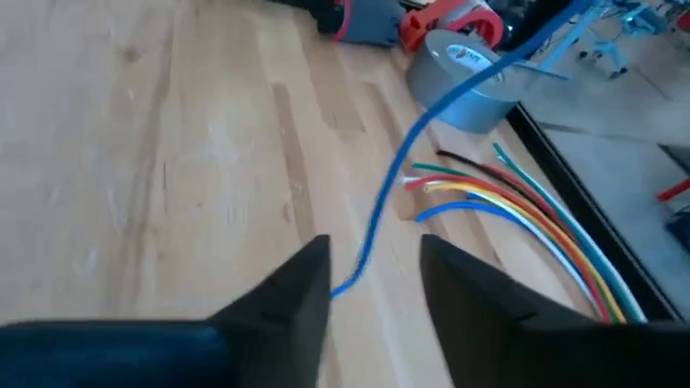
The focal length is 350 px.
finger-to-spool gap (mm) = 367
